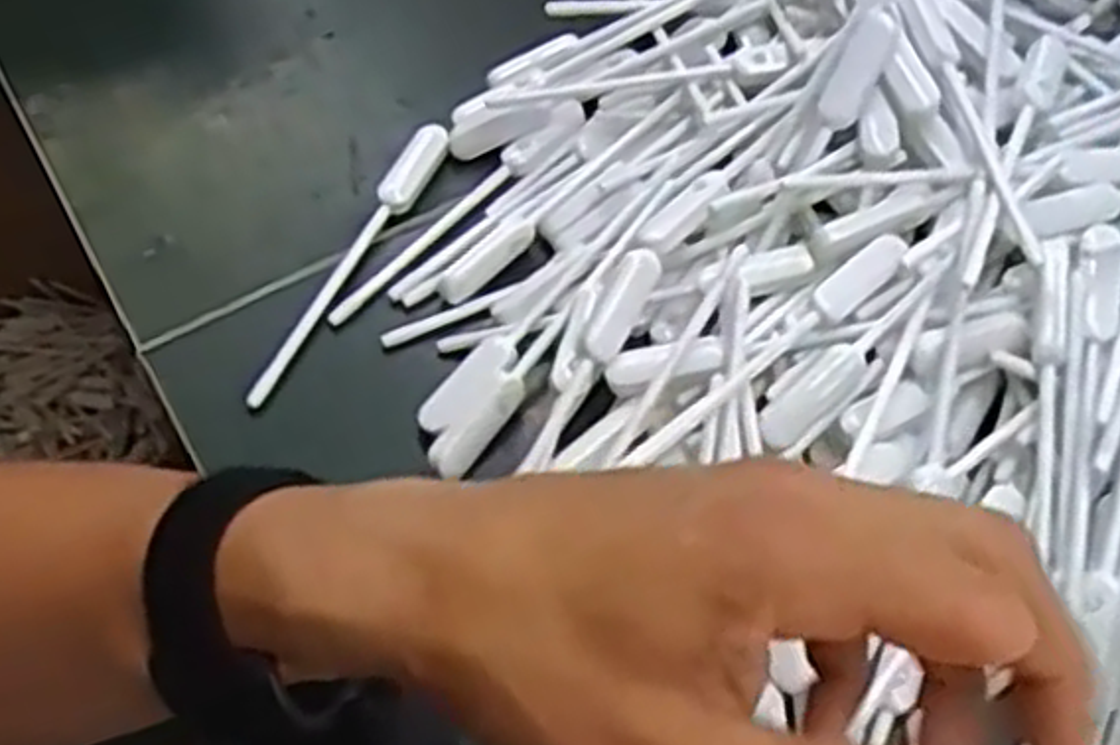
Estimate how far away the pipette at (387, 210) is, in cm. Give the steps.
Endpoints: (444, 125), (249, 411)
Real size: about 13.8 cm
Size in the image = sqrt((444 - 249)^2 + (411 - 125)^2) = 346 px
Focal length: about 1240 px
Depth = focal length * real size / size in the image = 1240 * 13.8 / 346 = 49.5 cm
